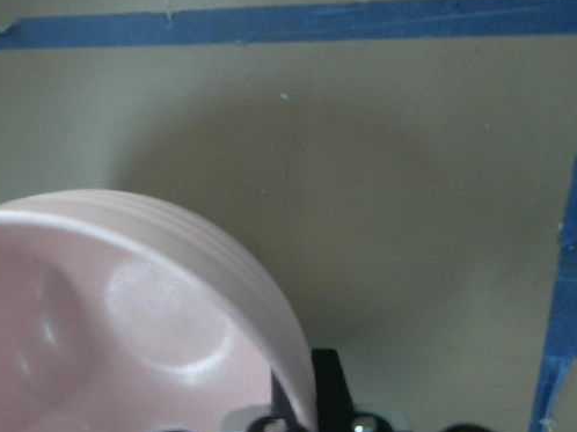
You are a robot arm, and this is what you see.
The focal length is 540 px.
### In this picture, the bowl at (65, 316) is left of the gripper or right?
Looks like left.

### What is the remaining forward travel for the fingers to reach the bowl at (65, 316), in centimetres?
Around 2.4 cm forward.

